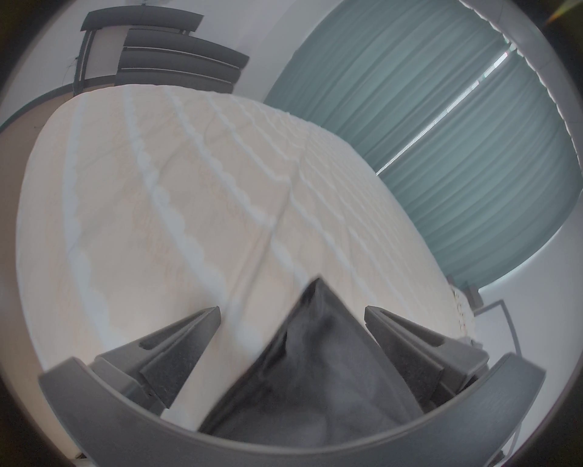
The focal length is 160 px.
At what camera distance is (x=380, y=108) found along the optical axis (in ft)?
3.541

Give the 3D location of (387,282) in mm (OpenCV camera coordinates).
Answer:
(176, 89, 252)

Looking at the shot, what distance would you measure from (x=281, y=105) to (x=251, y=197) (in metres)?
2.104

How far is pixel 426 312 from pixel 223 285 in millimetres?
498

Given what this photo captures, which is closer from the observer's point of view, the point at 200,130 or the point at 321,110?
the point at 200,130

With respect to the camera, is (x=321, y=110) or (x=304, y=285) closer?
(x=304, y=285)

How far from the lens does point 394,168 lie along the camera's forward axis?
1219mm

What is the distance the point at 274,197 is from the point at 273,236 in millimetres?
55

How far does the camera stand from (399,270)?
1.047 ft

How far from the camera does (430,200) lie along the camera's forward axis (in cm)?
111.9

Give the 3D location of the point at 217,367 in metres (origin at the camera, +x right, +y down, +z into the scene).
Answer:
(-0.045, 0.083, 0.074)

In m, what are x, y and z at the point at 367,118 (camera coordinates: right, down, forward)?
(0.722, -1.080, 1.181)

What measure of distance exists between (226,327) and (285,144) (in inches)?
12.74

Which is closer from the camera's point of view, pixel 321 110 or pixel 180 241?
pixel 180 241

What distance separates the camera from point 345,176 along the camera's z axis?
1.444ft

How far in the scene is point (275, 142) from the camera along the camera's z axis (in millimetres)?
278

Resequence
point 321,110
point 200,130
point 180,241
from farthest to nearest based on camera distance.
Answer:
point 321,110 > point 200,130 > point 180,241

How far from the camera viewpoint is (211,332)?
3.08 inches

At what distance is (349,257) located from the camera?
0.713 ft

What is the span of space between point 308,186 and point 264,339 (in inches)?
8.92

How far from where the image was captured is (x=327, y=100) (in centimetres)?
130.6

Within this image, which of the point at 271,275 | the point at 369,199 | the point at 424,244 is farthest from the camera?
the point at 424,244

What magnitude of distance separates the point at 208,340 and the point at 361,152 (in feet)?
5.557
